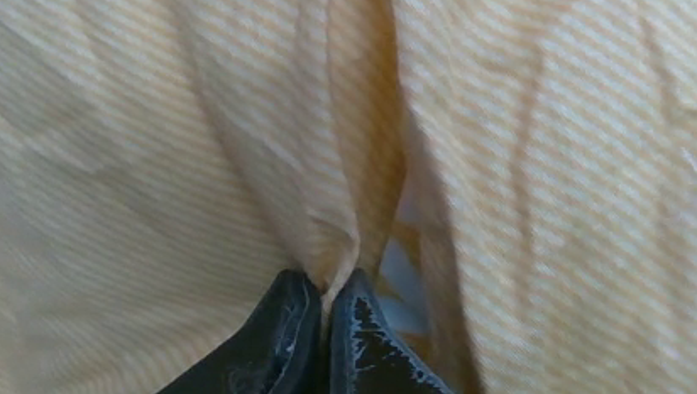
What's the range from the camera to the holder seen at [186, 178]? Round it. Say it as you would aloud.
Can't see any holder.
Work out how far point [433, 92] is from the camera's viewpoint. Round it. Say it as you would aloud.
Sixteen centimetres.
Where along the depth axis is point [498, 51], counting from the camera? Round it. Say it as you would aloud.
Sixteen centimetres.
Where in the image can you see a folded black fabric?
Not found.
